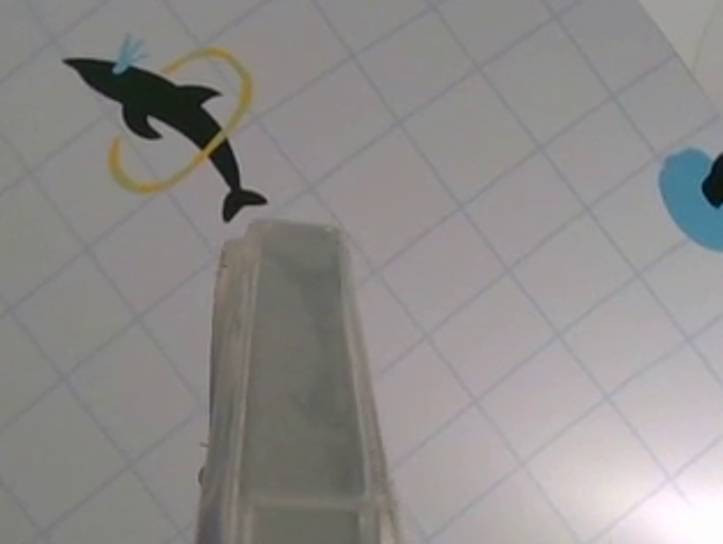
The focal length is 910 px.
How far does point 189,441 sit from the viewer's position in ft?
2.256

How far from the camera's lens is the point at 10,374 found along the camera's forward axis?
663mm

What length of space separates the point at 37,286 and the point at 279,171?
0.689ft

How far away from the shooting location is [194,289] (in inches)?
27.55

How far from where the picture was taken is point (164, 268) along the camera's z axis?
2.285 feet

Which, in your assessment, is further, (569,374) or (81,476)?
(569,374)

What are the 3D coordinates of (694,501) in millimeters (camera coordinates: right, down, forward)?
(275, 191, 771)

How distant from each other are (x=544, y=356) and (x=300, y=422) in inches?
27.57

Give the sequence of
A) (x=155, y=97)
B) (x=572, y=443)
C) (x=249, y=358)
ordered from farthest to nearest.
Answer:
1. (x=572, y=443)
2. (x=155, y=97)
3. (x=249, y=358)

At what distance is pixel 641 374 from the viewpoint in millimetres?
772

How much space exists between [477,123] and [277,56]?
0.567 feet

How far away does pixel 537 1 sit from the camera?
2.572 ft

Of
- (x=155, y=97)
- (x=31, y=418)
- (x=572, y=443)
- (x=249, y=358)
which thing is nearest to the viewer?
(x=249, y=358)

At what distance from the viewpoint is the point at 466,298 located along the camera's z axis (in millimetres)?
747

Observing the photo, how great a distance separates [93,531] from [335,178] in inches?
13.18

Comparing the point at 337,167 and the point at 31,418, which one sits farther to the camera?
the point at 337,167

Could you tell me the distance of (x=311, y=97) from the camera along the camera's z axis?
735mm

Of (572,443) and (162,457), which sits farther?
(572,443)

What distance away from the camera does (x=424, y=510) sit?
28.41 inches

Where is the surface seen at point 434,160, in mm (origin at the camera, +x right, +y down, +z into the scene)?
(57, -90, 752)

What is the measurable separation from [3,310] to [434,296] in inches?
13.37

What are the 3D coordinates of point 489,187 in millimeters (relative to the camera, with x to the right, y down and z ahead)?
(103, -68, 760)

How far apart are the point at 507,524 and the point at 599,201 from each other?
27.6 cm
